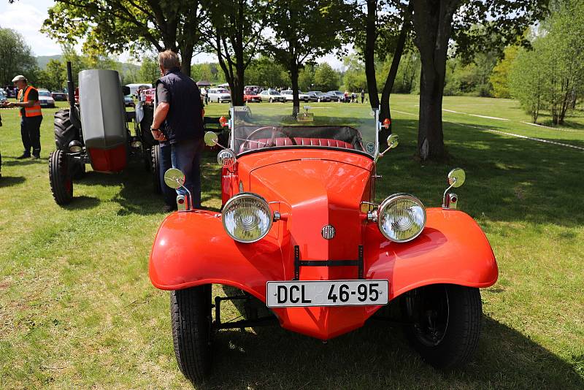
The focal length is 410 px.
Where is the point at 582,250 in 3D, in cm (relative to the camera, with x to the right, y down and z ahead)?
(352, 67, 503)

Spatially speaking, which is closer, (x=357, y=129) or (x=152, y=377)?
(x=152, y=377)

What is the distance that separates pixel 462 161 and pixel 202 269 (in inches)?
377

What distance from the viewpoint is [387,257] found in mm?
2602

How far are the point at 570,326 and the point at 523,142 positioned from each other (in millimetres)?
13776

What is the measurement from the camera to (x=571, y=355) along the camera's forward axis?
3.01 m

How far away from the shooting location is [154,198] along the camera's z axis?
22.5 feet

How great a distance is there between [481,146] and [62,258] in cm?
1333

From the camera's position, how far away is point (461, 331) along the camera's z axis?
8.42 feet

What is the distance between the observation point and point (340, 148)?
3.56 meters

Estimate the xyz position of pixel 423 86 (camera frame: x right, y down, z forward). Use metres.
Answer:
(3.13, -2.59, 9.88)

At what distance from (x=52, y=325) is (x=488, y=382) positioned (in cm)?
328

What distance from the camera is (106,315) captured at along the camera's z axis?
138 inches

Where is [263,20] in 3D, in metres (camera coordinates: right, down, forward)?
(-1.28, -7.73, 18.33)

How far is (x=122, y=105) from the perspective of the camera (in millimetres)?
6188

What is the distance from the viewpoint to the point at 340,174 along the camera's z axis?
308cm

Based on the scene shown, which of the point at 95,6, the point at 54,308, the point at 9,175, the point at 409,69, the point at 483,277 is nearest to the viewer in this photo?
the point at 483,277

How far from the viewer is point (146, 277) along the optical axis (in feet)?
13.7

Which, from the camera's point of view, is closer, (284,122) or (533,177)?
(284,122)

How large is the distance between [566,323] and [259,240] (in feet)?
8.90

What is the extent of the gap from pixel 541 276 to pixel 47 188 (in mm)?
7824

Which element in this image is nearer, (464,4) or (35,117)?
(35,117)

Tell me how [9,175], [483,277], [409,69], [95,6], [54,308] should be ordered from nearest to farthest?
1. [483,277]
2. [54,308]
3. [9,175]
4. [95,6]
5. [409,69]
